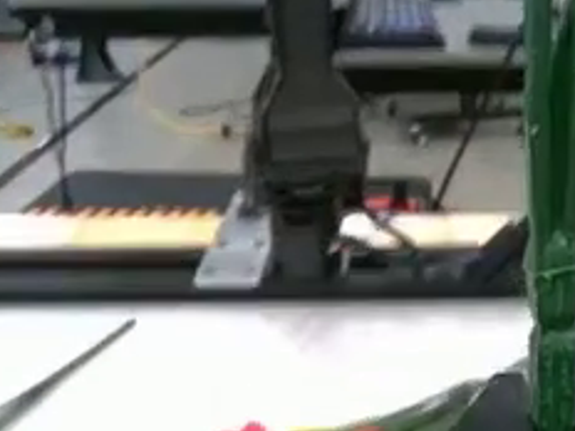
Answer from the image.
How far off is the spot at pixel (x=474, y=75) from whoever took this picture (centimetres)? 114.8 cm
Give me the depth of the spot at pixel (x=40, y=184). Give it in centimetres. 321.8 cm
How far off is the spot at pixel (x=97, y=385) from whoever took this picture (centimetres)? 55.3 cm
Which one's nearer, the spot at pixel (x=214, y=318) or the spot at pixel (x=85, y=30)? The spot at pixel (x=214, y=318)
